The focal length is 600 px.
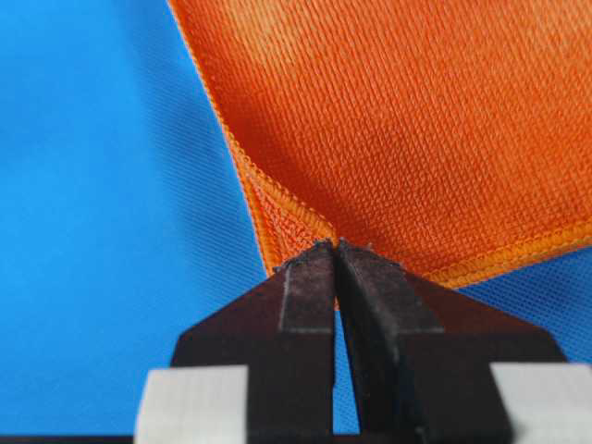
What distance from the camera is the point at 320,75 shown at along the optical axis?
0.190 m

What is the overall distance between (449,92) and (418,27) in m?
0.023

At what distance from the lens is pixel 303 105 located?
7.48 inches

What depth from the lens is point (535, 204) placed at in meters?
0.178

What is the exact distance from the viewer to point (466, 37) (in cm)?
18.8

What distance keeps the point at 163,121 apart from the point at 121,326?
73mm

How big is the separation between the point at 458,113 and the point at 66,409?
0.168 m

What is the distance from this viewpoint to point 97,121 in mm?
215

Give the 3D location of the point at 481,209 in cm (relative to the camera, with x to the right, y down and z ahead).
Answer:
(5.6, -0.6, 17.9)

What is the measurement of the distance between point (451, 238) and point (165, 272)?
0.315 ft

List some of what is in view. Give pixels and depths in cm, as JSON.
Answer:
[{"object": "towel", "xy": [416, 121], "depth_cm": 18.5}]

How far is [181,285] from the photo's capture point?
205 mm

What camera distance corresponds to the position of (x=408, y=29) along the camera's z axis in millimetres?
190

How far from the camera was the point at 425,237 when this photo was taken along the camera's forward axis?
0.180m

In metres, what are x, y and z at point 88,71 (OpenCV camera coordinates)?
(-0.074, -0.057, 0.217)
